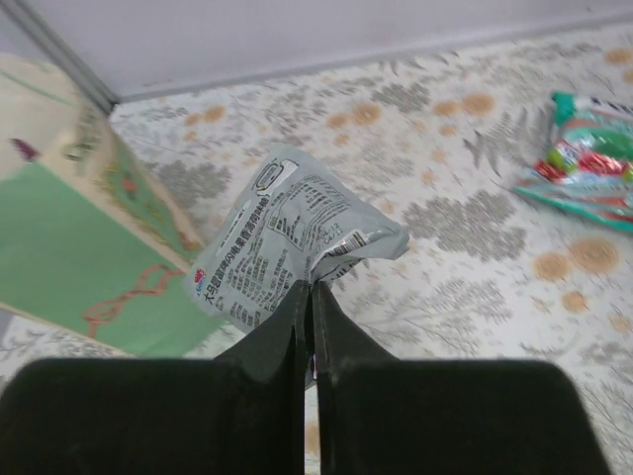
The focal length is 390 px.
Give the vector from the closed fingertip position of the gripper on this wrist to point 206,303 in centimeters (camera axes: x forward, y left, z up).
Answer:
(2.8, 4.8, -0.9)

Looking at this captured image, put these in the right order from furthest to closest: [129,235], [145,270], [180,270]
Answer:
1. [180,270]
2. [145,270]
3. [129,235]

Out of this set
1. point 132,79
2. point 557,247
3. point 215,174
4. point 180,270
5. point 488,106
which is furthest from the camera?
point 132,79

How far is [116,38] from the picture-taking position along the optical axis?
64.0 cm

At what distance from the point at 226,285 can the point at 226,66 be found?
60.7 centimetres

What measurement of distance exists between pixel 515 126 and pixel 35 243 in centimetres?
50.3

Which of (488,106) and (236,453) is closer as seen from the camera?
(236,453)

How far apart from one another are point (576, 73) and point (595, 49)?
4.7cm

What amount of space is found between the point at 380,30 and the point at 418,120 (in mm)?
176

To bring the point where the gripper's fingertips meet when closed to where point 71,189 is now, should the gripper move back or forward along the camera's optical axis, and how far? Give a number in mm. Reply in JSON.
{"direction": "forward", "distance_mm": 97}

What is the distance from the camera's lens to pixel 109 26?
0.622m

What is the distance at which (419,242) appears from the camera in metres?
0.429

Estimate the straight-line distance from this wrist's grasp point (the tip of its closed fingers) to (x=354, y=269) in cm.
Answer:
28.9

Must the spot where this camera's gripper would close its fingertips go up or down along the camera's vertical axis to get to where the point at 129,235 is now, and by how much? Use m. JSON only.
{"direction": "up", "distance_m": 0.025}

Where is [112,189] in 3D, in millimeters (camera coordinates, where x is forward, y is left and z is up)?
(272, 147, 38)

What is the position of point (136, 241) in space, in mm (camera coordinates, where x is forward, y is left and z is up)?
(300, 143, 1)

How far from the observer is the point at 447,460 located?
2.9 centimetres

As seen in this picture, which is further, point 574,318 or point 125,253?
point 574,318

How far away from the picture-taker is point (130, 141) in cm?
66.2

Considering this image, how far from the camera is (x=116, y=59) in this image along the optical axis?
0.680 m

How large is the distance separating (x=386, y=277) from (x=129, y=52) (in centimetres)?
60.0

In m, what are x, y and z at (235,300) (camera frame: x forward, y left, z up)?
(0.170, 0.037, -0.025)

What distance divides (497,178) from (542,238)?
0.088 metres

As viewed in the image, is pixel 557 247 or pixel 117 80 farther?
pixel 117 80

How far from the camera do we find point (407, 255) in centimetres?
42.5

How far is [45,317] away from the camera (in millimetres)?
299

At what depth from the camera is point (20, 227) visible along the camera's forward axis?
0.243 meters
